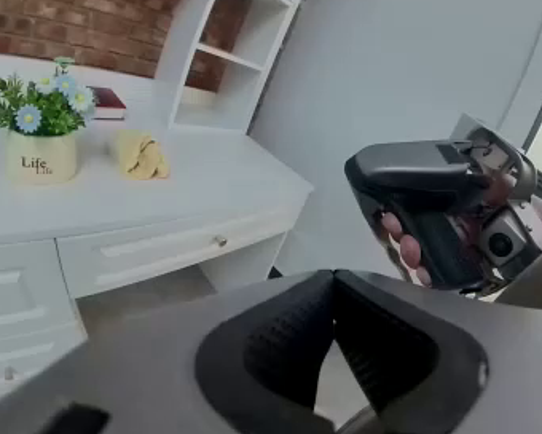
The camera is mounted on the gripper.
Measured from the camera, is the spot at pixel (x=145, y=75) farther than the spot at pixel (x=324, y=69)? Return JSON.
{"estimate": false}
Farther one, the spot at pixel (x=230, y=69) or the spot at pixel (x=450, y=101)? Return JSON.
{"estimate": "spot at pixel (x=230, y=69)"}
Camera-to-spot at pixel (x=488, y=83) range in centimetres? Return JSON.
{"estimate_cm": 51}
